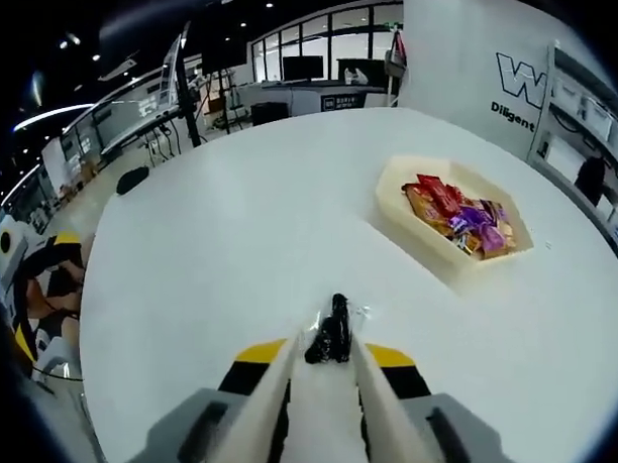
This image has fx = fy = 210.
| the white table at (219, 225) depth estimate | 0.225 meters |
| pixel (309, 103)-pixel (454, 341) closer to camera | pixel (454, 341) |
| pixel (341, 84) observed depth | 1.800 meters |
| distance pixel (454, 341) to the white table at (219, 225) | 0.252 meters |
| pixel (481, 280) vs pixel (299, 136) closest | pixel (481, 280) |
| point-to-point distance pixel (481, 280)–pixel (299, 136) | 0.419 meters |
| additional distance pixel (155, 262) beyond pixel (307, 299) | 0.035 meters |
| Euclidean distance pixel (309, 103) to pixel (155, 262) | 2.131 meters |
